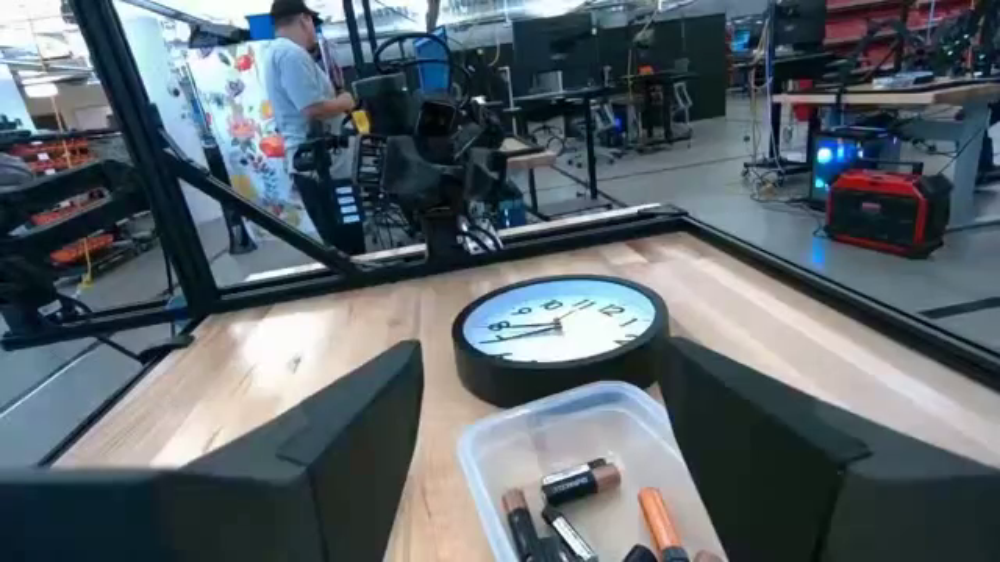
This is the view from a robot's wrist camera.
1. Should the hand be moved left or right to match up with the clock?
Right.
